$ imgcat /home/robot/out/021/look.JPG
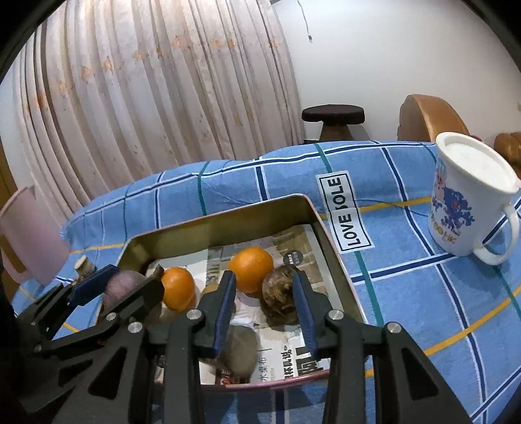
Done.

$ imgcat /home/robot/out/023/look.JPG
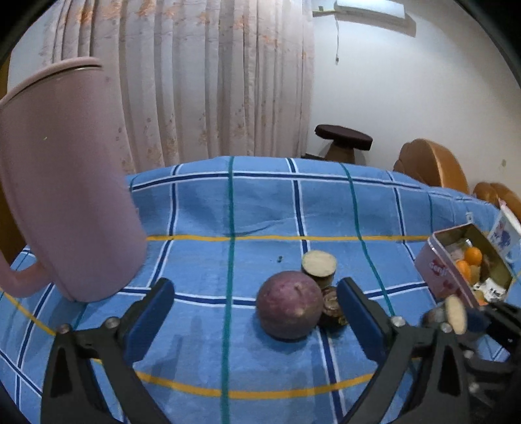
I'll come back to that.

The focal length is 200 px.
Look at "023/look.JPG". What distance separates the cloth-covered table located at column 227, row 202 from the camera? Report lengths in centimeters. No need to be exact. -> 23 centimetres
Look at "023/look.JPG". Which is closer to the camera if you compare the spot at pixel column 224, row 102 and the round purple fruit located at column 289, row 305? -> The round purple fruit located at column 289, row 305
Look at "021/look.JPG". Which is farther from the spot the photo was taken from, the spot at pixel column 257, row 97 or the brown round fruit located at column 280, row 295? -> The spot at pixel column 257, row 97
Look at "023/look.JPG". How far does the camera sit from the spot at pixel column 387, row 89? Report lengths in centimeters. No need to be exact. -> 149 centimetres
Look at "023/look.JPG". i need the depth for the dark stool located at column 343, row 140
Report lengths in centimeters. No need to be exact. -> 163 centimetres
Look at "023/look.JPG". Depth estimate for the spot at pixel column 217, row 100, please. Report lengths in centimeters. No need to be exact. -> 96 centimetres
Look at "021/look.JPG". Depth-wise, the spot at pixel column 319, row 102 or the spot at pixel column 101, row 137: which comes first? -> The spot at pixel column 101, row 137
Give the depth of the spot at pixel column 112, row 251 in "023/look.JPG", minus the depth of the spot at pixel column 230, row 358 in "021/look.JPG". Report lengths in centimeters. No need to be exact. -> 3 centimetres
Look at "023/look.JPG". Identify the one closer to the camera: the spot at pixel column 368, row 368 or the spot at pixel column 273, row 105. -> The spot at pixel column 368, row 368
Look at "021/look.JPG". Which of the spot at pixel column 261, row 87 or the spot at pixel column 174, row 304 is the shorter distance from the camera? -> The spot at pixel column 174, row 304
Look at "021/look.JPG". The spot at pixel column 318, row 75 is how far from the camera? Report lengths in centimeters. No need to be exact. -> 171 centimetres
